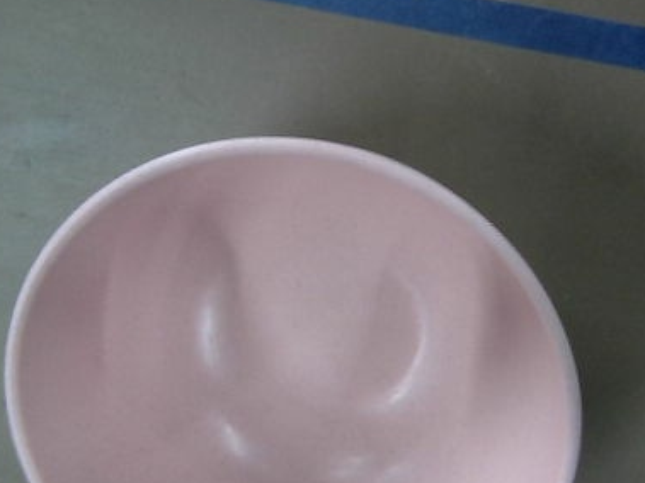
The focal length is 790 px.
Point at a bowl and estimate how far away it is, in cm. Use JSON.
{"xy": [278, 335], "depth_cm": 21.6}
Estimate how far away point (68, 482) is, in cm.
17.7
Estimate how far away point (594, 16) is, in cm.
18.7
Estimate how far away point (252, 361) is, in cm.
22.0
